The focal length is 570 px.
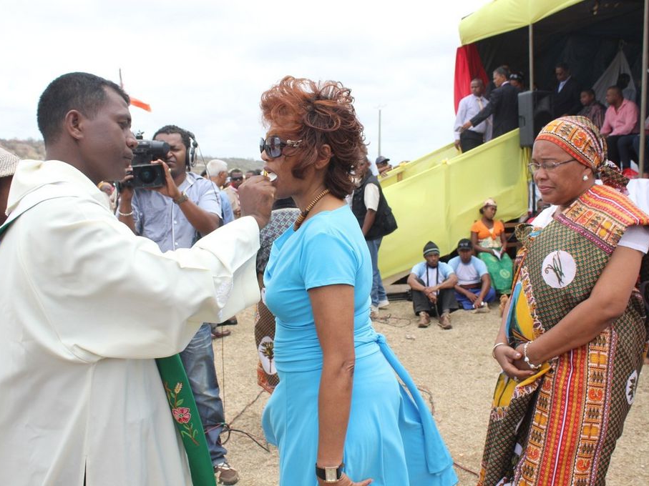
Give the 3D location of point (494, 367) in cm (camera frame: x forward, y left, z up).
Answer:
(588, -175, -129)

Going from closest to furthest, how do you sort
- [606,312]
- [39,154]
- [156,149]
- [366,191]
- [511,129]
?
[606,312] < [156,149] < [366,191] < [511,129] < [39,154]

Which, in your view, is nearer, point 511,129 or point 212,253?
point 212,253

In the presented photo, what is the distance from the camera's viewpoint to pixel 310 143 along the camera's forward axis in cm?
183

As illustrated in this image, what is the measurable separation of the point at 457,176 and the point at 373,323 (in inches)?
137

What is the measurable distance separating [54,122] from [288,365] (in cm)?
108

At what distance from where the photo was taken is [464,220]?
9822 millimetres

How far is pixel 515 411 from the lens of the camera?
94.1 inches

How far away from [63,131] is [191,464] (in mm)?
1138

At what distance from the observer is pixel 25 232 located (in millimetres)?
1562

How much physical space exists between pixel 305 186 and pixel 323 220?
19 cm

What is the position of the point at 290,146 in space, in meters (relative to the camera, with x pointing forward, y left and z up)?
(1.83, 0.11, 0.31)

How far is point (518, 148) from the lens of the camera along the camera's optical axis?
33.9 feet

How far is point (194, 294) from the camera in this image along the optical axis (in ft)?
5.23

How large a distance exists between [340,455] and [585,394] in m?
1.11

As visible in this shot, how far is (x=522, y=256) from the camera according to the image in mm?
2526

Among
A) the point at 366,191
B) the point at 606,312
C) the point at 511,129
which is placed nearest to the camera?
the point at 606,312

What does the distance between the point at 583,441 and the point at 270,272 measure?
140 centimetres

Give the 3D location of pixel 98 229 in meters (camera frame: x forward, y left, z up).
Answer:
(1.55, 0.61, 0.04)

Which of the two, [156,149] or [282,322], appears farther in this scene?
[156,149]

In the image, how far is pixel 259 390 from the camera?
5431 mm

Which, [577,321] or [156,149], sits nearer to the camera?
[577,321]

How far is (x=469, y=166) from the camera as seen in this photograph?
9.98 metres
